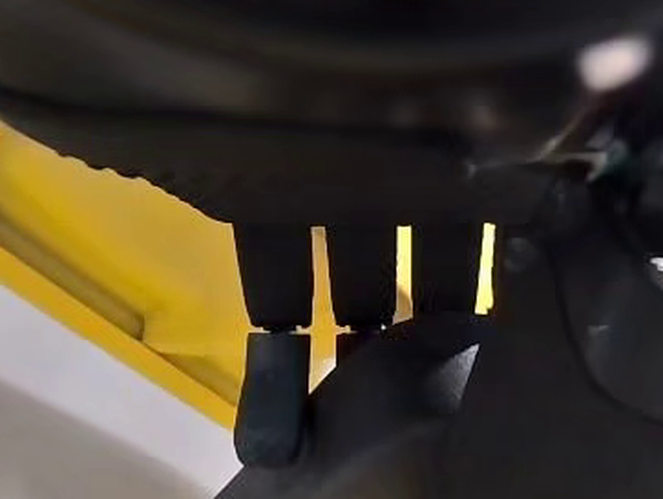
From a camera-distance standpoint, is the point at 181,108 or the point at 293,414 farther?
the point at 293,414

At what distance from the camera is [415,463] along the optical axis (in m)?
0.086

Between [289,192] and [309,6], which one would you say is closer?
[309,6]

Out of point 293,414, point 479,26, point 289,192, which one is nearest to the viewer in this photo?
point 479,26

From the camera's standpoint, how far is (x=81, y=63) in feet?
0.209

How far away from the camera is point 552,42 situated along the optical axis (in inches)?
2.11

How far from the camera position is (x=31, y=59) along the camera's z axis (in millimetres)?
64

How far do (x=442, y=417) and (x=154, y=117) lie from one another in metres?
0.058

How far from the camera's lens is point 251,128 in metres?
0.066

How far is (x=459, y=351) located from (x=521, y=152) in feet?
0.145

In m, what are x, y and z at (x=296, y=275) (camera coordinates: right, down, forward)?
(-0.007, 0.006, 0.123)

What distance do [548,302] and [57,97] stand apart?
0.195 ft

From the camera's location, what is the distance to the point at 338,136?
0.210 ft

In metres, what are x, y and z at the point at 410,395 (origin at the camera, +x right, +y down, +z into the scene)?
(0.013, 0.025, 0.090)

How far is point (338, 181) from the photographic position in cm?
7.0

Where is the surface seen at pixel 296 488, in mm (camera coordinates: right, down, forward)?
(-7, 46, 101)

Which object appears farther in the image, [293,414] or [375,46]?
[293,414]

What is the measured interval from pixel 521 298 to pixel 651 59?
0.028 m

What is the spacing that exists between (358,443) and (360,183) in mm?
48

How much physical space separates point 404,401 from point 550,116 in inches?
2.06

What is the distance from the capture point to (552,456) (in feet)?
0.204

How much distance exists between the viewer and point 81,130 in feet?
0.227

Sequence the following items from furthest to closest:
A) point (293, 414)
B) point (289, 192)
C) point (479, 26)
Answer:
point (293, 414), point (289, 192), point (479, 26)
